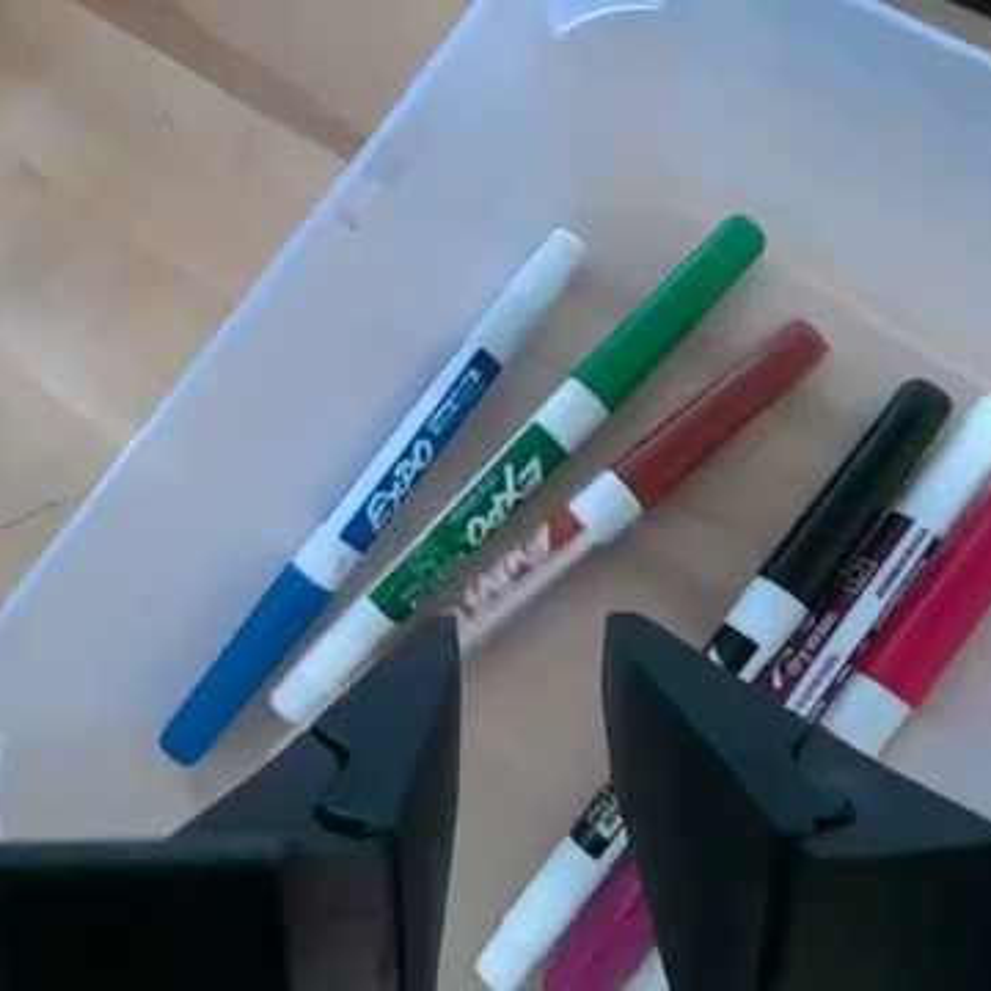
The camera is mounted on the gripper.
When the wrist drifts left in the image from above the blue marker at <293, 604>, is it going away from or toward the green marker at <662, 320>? away from
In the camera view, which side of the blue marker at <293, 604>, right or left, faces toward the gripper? right
